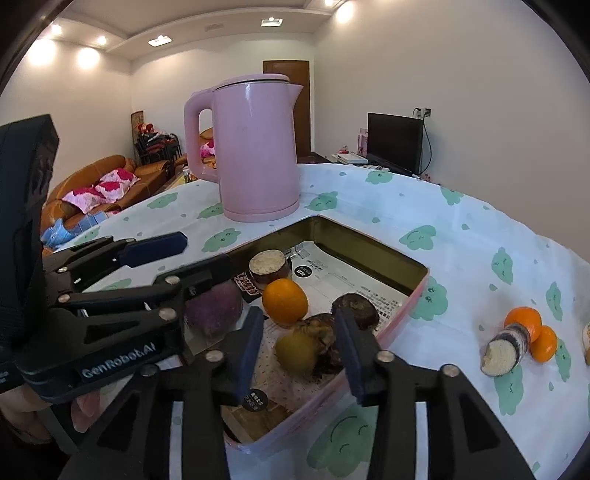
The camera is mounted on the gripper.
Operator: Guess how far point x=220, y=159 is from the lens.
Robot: 32.1 centimetres, roughly.
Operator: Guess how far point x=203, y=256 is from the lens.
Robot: 27.3 centimetres, roughly.
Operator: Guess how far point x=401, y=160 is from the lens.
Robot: 160.0 centimetres, roughly.
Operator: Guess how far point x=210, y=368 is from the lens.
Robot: 6.8 centimetres, roughly.
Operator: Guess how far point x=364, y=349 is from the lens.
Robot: 8.3 centimetres, roughly.
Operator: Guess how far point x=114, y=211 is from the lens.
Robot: 155.5 centimetres, roughly.
